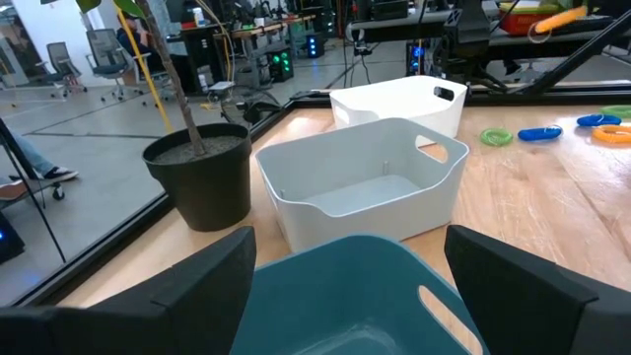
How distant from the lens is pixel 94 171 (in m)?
2.575

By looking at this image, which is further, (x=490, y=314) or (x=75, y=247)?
(x=75, y=247)

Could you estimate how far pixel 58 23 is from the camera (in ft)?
13.244

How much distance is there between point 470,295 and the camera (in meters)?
0.092

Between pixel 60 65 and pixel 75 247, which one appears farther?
pixel 60 65

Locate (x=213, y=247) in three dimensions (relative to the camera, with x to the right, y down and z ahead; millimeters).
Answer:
(-29, 18, 88)

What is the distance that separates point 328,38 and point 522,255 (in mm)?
4965

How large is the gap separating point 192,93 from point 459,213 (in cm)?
452.7

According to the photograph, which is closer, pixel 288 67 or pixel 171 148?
pixel 171 148

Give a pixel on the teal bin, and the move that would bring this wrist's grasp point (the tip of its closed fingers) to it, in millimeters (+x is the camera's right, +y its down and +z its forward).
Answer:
[365,295], offset (24, 63, 120)

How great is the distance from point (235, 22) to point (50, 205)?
2.764 m

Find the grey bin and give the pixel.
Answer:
(360,187)

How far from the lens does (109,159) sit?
2.760m

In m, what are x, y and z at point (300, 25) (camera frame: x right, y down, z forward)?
(-0.247, -2.140, 4.377)

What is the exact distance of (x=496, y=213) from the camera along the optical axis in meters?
0.348

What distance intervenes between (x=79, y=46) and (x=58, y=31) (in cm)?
25.3

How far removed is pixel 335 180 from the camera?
1.376 feet

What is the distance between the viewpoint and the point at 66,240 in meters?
1.754

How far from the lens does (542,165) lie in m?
0.425

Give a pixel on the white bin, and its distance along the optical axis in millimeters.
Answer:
[399,99], 591 millimeters
